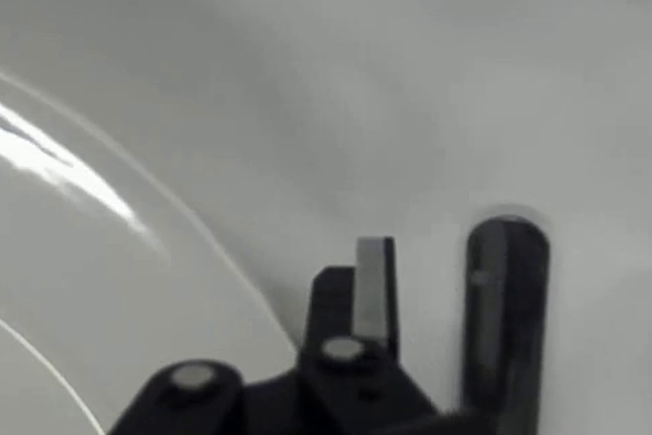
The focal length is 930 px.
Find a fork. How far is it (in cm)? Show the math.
Pixel: (504, 304)
Opposite edges: (462, 340), (543, 342)
Apparent size = sqrt((543 - 462)**2 + (342 - 340)**2) = 81 px
Real size ~ 1.6 cm
Depth = focal length * real size / apparent size = 930 * 1.6 / 81 = 18.4 cm
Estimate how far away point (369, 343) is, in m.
0.125
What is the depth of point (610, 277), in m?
0.177
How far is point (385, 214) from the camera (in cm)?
18.2
